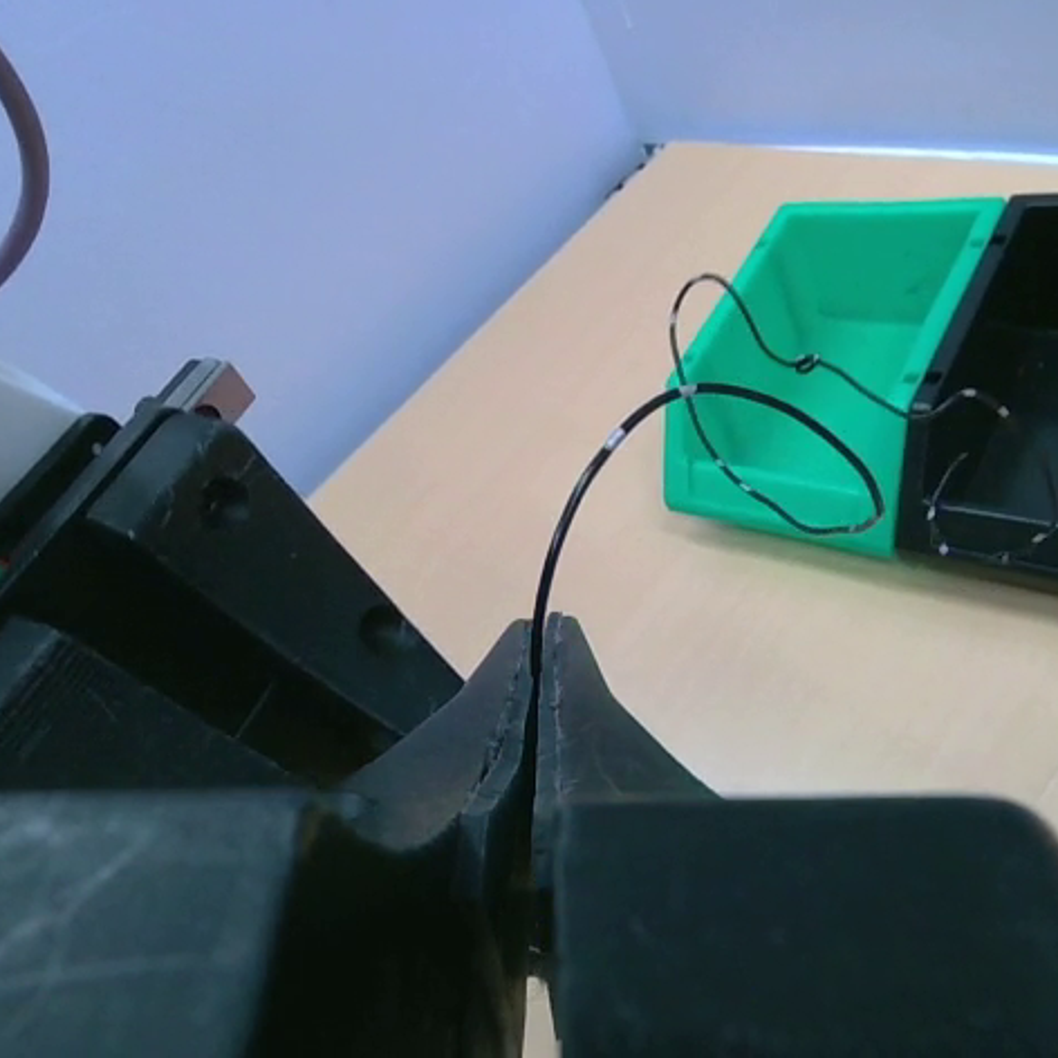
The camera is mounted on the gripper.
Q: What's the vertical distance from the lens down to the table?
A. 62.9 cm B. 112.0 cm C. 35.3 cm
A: C
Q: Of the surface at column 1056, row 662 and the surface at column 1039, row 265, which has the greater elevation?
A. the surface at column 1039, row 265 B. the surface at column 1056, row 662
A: A
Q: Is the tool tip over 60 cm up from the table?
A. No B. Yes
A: A
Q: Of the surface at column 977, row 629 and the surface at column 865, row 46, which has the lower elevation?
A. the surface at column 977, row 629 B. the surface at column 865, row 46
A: A
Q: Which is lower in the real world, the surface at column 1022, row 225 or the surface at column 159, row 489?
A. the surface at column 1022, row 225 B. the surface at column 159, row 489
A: A
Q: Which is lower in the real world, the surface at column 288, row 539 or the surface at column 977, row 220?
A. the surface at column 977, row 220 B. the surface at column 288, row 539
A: A
